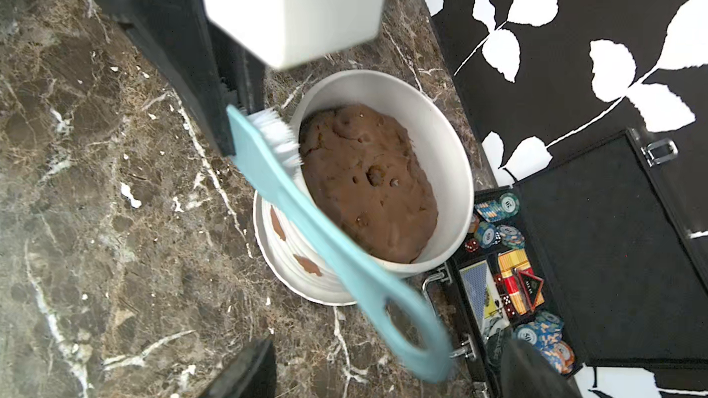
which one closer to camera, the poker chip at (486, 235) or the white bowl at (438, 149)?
white bowl
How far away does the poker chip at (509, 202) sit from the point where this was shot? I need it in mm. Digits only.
600
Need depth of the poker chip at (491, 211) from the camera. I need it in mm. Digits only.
569
